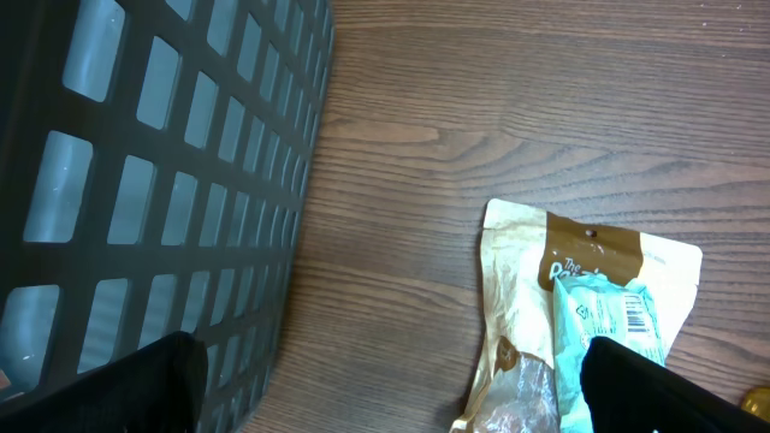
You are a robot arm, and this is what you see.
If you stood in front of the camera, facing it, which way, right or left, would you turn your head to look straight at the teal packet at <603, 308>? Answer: left
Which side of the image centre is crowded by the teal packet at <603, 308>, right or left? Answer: right
